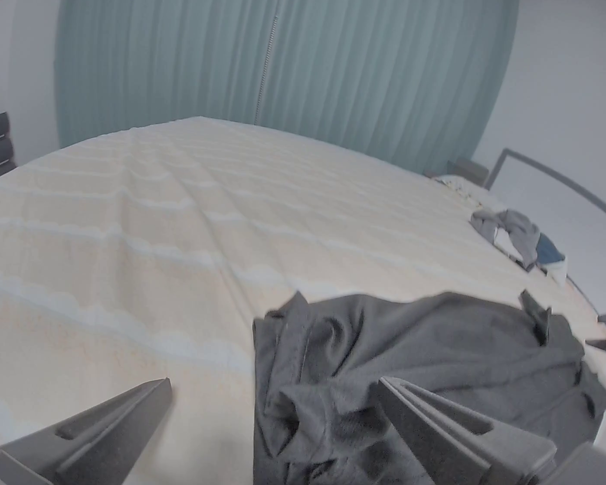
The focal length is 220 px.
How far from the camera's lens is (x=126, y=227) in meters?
0.167

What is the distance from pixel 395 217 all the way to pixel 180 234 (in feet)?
1.170

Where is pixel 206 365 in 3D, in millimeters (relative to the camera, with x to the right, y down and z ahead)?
(-50, 64, 100)

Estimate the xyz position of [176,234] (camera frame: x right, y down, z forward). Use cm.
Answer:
(-11.2, -0.9, 18.2)

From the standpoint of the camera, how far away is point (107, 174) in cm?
25.7

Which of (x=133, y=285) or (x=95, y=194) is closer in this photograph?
(x=133, y=285)

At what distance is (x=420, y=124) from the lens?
1.495 meters

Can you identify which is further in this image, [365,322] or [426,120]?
[426,120]

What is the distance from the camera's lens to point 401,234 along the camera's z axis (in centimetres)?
34.8

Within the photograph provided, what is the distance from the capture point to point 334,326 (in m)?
0.134

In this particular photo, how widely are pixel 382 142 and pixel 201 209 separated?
64.15 inches

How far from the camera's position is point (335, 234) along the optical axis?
0.271 m

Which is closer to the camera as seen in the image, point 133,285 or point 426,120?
point 133,285

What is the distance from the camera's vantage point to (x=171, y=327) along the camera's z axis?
4.33 inches

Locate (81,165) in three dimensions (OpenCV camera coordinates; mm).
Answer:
(-366, -147, 267)

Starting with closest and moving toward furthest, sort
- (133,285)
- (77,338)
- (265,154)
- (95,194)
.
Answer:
(77,338) < (133,285) < (95,194) < (265,154)

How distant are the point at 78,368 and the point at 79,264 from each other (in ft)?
0.289

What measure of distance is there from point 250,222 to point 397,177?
78.4 centimetres

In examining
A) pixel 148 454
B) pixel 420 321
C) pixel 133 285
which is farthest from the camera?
pixel 420 321

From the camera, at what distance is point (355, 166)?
75.2 centimetres

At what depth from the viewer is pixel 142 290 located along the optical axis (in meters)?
0.124

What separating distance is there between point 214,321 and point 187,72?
1.693 m
